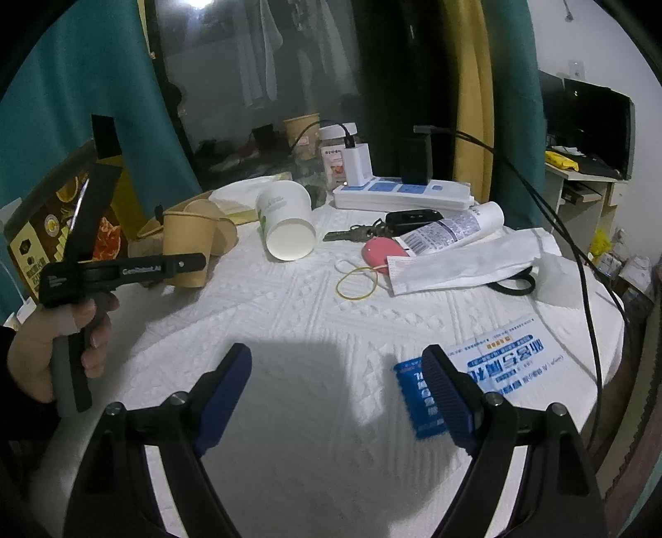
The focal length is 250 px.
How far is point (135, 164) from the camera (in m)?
0.340
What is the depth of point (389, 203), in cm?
31.7
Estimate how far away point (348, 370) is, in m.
0.160
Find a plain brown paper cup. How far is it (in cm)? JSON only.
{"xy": [187, 232], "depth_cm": 23.9}
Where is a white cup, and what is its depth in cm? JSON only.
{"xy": [284, 204], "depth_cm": 26.1}
